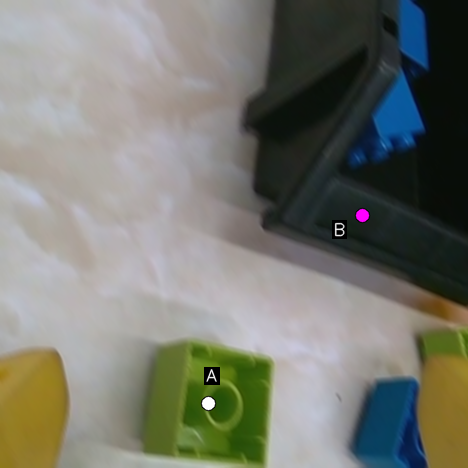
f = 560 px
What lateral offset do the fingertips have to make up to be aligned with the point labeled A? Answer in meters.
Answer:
left by 0.010 metres
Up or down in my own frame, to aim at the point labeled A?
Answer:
down
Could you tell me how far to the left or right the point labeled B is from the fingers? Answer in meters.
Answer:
right by 0.043 metres
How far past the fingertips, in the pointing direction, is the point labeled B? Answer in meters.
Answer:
0.108 metres
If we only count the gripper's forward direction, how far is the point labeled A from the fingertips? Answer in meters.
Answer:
0.053 metres
